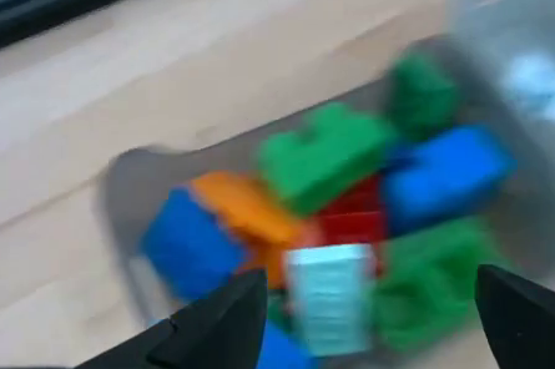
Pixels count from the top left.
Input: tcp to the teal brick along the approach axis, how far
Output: about 65 millimeters
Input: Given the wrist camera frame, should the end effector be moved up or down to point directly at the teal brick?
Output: down
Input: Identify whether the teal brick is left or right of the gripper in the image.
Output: left
